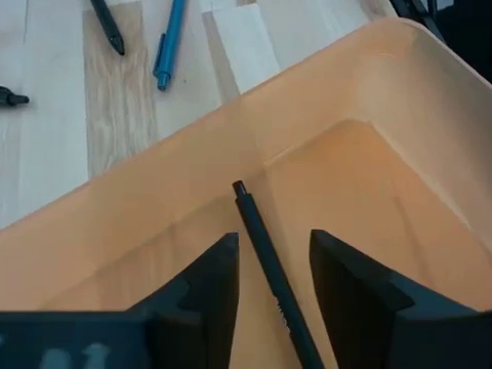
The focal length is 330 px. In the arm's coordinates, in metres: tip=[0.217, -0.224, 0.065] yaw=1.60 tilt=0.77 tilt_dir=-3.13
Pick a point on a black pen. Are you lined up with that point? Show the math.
Black pen: pixel (259, 246)
Where the gripper would land if it went straight down: (260, 280)
Offset right in the image ≈ -0.001 m
Offset up in the image ≈ 0.017 m
Image right, in the arm's axes = (cos(yaw), sin(yaw)) = (cos(1.60), sin(1.60)) = (-0.029, 1.000)
Image up, in the arm's axes = (-sin(yaw), cos(yaw)) = (-1.000, -0.029)
Move = offset right × image right + offset up × image up = -0.001 × (-0.029, 1.000) + 0.017 × (-1.000, -0.029) = (-0.017, -0.001) m
New position = tip + move = (0.217, -0.224) + (-0.017, -0.001) = (0.200, -0.225) m
Length of the move = √((-0.017)² + (-0.001)²) = 0.017 m
Lined up (within 0.02 m)? 0.017 < 0.02, so yes
